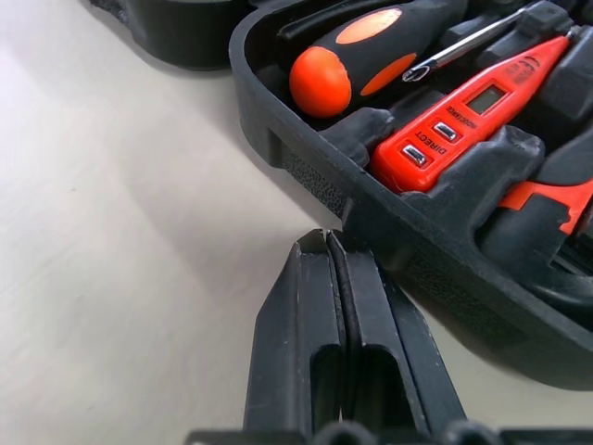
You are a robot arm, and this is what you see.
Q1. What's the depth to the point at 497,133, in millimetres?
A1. about 104 mm

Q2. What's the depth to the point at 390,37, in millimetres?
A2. about 117 mm

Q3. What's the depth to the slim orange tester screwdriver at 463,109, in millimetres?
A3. about 105 mm

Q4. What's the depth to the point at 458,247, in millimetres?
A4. about 74 mm

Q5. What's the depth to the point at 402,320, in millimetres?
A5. about 69 mm

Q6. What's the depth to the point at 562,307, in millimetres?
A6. about 77 mm

